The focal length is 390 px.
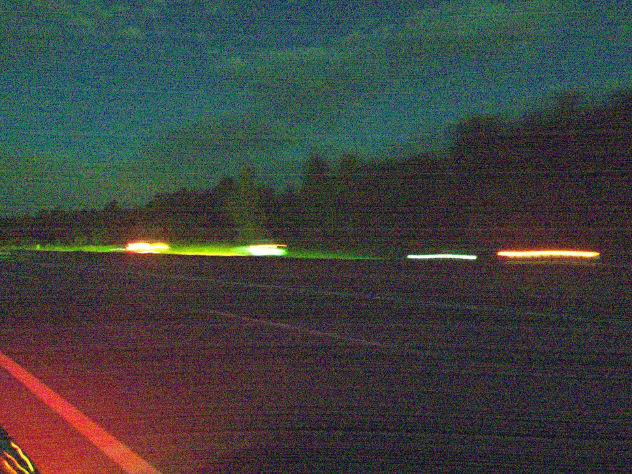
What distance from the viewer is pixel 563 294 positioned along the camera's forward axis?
326 inches

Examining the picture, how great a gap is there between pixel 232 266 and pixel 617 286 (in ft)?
39.0

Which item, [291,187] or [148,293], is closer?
[148,293]

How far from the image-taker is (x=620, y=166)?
25166mm

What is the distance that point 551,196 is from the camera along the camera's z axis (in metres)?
27.7

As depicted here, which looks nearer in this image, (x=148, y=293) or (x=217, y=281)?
(x=148, y=293)

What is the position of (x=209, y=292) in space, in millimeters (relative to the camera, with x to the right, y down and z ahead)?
(-3106, 1578, 11423)

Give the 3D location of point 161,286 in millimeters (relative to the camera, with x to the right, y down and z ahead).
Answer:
(-5181, 1600, 13092)

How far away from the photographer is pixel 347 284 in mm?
11669

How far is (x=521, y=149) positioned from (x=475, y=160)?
3.28m

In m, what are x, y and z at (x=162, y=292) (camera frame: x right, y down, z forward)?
(-4.47, 1.59, 11.38)

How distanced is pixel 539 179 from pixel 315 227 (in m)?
21.7

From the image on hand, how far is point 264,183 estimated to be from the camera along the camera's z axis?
7725 centimetres

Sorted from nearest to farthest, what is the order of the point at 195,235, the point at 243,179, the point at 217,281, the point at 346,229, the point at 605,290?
the point at 605,290 < the point at 217,281 < the point at 346,229 < the point at 243,179 < the point at 195,235

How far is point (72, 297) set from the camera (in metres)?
10.9

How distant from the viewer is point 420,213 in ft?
115

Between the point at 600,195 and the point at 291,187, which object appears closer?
the point at 600,195

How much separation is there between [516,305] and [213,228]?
69161mm

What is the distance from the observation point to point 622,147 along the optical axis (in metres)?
24.3

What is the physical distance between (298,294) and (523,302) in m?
5.39

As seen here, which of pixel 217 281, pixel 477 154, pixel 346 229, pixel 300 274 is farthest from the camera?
pixel 346 229

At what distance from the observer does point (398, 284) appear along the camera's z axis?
10.7m

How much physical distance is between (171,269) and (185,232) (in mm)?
54579
